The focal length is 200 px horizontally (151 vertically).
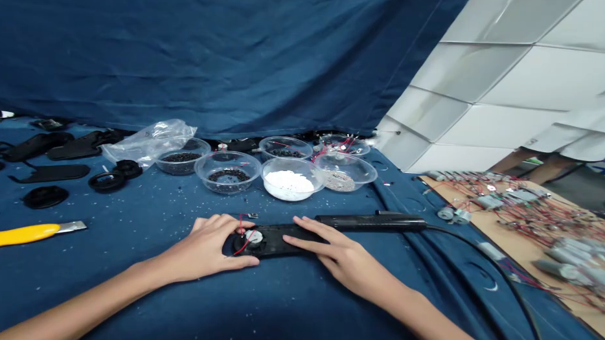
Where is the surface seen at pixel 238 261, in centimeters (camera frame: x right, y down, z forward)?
(-8.7, 16.3, 27.0)

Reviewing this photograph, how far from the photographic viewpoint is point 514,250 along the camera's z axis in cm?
49.0

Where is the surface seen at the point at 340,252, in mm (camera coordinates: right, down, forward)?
(44, 140, 287)

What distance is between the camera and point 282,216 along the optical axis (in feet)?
1.311

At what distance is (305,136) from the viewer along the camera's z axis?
720 millimetres

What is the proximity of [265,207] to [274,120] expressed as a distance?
308mm

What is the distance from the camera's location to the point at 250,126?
523 millimetres

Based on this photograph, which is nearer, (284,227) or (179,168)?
(284,227)

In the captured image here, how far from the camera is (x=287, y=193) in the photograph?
436mm

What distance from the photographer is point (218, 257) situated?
0.843ft

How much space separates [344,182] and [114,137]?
61.1 cm

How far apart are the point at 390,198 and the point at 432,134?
0.238m

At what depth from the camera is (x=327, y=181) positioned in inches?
20.31

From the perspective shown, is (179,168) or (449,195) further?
(449,195)

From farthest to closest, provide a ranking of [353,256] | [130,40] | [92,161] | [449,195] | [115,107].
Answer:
1. [449,195]
2. [115,107]
3. [92,161]
4. [130,40]
5. [353,256]

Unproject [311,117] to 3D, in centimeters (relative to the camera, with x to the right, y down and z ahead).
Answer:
(2.2, -20.0, 59.2)

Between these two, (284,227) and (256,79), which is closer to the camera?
(284,227)

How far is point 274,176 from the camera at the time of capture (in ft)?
1.554

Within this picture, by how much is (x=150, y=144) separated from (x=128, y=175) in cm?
11.5

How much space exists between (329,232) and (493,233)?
388 millimetres

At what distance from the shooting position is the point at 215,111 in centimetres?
48.7

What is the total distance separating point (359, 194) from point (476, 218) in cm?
25.0

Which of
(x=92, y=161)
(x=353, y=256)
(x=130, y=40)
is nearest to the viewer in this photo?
(x=353, y=256)
